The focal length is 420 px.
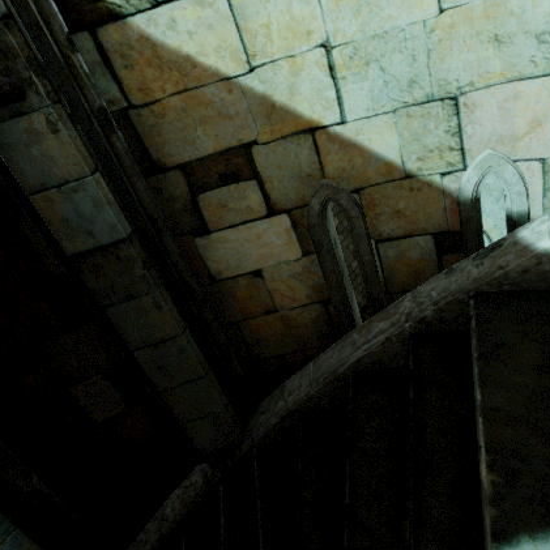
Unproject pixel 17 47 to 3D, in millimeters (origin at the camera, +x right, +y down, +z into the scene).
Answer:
(-1106, -991, 1891)

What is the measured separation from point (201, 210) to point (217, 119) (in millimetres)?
589

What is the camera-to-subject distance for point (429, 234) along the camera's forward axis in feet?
8.42

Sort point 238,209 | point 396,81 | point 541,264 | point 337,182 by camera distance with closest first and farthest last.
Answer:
point 541,264, point 396,81, point 337,182, point 238,209

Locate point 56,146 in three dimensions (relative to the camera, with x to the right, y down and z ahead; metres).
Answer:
(-1.04, -0.62, 2.10)

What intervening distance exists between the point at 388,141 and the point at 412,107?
221mm

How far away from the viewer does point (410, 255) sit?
270 cm

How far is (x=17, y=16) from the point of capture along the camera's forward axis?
1.89m

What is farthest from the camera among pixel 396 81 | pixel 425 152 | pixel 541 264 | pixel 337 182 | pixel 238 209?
pixel 238 209

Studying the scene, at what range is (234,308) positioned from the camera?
10.2 ft

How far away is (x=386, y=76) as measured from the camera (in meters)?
2.12

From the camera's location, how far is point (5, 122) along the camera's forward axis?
2035 millimetres

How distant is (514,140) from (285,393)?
2254 millimetres

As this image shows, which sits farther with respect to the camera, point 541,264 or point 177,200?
point 177,200

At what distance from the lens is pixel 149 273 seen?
250cm

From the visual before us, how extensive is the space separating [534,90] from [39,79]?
7.66ft

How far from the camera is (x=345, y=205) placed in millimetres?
2553

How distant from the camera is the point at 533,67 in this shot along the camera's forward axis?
6.08 ft

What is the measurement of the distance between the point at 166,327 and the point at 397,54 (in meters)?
2.04

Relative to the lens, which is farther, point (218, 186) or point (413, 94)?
point (218, 186)

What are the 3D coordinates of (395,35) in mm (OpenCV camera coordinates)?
(605, -1197, 1999)

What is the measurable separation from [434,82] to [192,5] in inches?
50.8

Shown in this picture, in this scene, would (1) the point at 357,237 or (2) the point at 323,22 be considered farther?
(1) the point at 357,237
